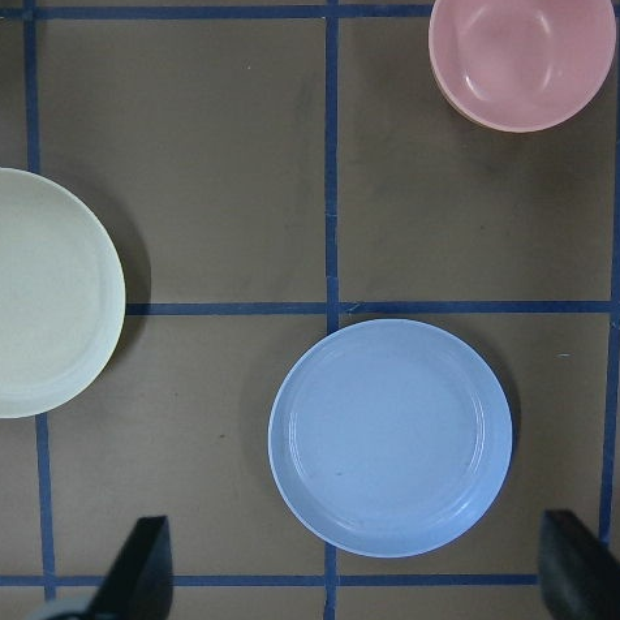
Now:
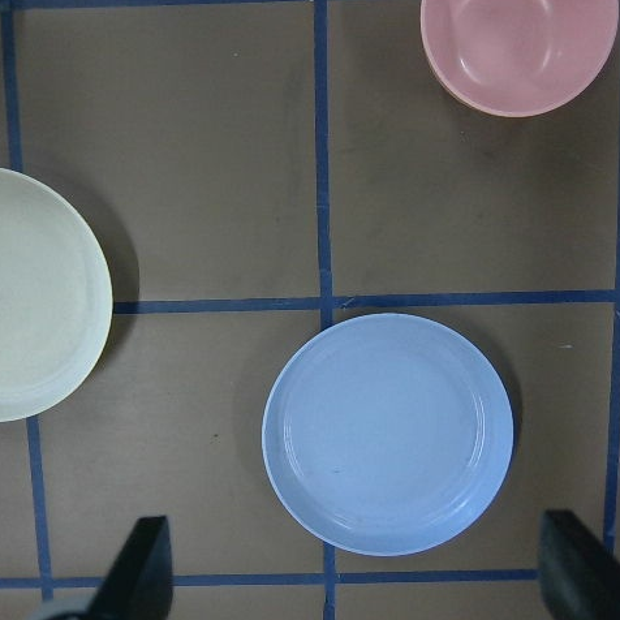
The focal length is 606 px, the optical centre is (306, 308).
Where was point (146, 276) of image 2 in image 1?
[158, 279]
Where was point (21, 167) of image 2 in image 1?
[39, 170]
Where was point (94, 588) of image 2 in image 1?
[95, 587]
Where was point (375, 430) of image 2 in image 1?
[378, 433]
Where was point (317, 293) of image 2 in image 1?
[324, 298]
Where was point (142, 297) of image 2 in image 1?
[153, 299]
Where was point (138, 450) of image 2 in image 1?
[145, 449]
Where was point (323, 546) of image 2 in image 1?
[325, 547]
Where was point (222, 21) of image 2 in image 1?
[238, 35]
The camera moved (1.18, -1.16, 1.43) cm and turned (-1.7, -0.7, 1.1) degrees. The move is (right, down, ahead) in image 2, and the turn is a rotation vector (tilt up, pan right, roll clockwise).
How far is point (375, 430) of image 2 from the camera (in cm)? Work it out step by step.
Match in image 1: (378, 433)
Lens distortion: small
Without the rotation = (378, 433) rotated by (1.7, 0.7, -1.1) degrees = (387, 413)
Shift in y = 413 - 430 = -17 px
Pixels from centre = 413 - 308 = 105 px
Depth = (focal length * move down - pixels from centre * move ahead) / shift = (606 * (-1.16) - 105 * 1.43) / (-17) = (-702.96 - 150.15) / (-17) = -853.11 / (-17) = 50.2 cm
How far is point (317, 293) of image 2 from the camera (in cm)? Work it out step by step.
Match in image 1: (324, 298)
Lens distortion: small
Without the rotation = (324, 298) rotated by (1.7, 0.7, -1.1) degrees = (331, 280)
Shift in x = 331 - 317 = 14 px
Pixels from centre = 331 - 306 = 25 px
Depth = (focal length * move right - pixels from centre * move ahead) / shift = (606 * 1.18 - 25 * 1.43) / 14 = (715.08 - 35.75) / 14 = 679.33 / 14 = 48.5 cm
